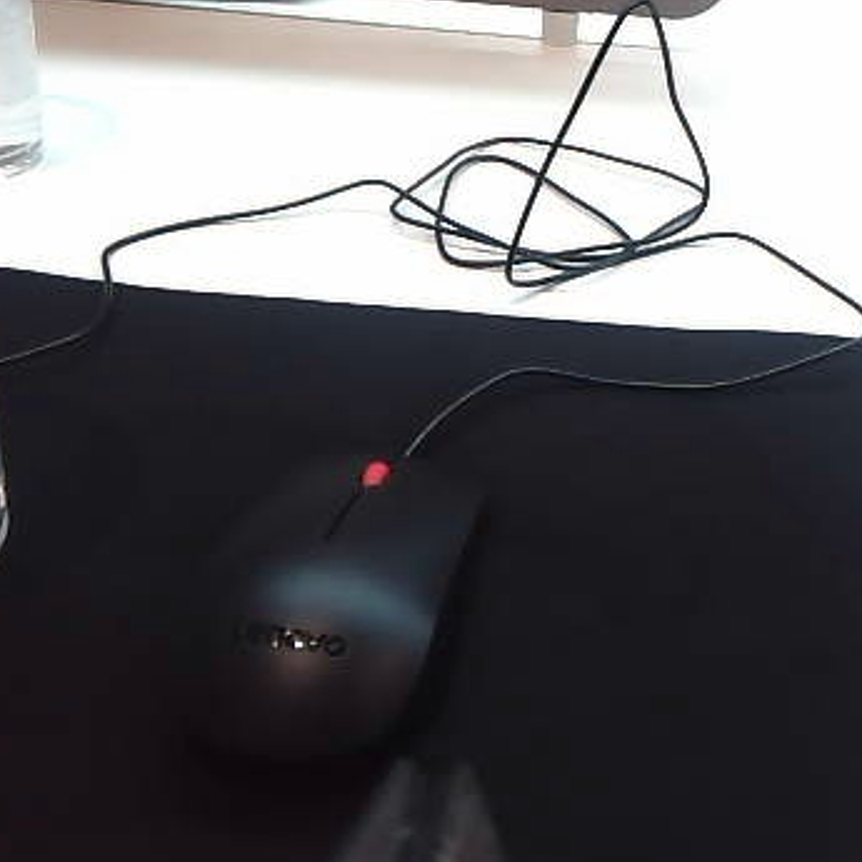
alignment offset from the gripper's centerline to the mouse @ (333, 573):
42 mm to the left and 95 mm down
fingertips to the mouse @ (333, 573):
170 mm
